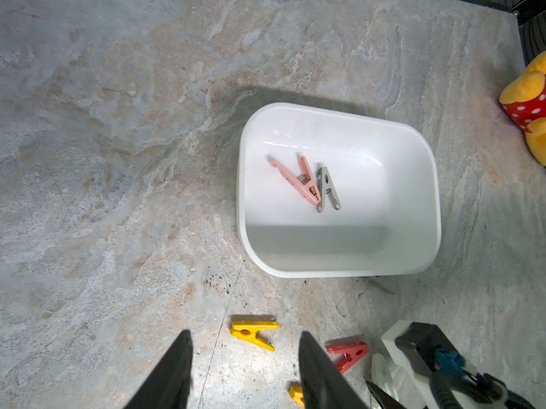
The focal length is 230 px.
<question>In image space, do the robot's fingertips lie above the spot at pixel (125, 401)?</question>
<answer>yes</answer>
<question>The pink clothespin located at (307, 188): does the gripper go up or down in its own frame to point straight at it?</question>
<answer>down</answer>
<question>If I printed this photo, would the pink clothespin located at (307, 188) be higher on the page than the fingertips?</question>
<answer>yes</answer>
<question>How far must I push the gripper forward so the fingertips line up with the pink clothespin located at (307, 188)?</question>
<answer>0.208 metres</answer>
